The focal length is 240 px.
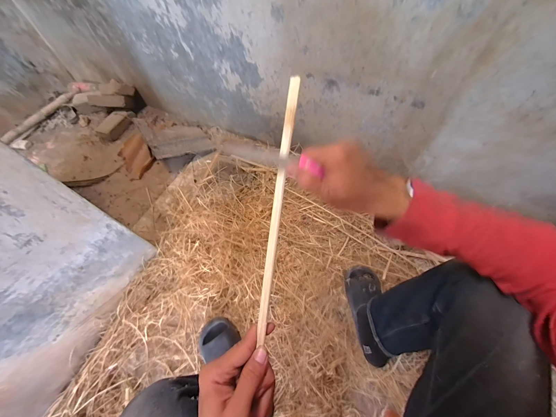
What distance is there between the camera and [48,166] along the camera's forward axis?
1.275 meters

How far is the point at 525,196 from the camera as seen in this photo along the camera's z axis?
792 millimetres

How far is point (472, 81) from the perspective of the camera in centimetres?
61.8

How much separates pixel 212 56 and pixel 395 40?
67.3cm

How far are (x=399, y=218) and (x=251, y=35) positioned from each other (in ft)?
2.700

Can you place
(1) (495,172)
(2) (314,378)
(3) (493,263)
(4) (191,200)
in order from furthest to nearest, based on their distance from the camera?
(4) (191,200), (1) (495,172), (2) (314,378), (3) (493,263)

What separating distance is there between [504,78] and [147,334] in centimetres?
125.4

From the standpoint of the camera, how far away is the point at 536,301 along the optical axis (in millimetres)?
289

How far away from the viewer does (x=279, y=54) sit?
0.813m

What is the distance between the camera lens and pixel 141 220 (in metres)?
1.054

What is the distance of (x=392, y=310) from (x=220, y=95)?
1071 mm

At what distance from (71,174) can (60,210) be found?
90.9 cm

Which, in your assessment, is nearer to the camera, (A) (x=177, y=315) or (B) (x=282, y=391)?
(B) (x=282, y=391)

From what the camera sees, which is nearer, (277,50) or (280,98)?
(277,50)

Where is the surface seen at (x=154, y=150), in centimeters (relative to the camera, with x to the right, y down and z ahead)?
(-57.4, -27.0, 111.5)

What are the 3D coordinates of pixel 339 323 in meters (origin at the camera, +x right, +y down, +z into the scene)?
(0.200, 0.377, 0.785)

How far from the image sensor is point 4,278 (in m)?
0.513

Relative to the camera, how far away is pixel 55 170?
4.137 feet

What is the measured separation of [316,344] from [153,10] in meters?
1.328

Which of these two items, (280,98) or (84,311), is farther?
(280,98)

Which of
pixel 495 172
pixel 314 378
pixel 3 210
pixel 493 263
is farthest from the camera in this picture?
pixel 495 172

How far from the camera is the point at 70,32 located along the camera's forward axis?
4.058 feet

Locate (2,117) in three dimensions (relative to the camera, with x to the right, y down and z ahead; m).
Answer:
(-1.540, -0.511, 1.344)
